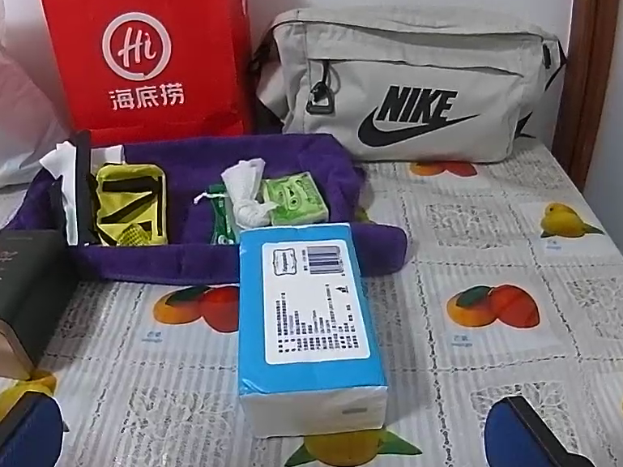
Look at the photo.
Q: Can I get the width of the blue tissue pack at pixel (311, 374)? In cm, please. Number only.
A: 8.5
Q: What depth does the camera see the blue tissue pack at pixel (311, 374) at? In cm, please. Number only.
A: 28.7
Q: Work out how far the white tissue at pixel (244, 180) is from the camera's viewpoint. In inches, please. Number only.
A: 19.0
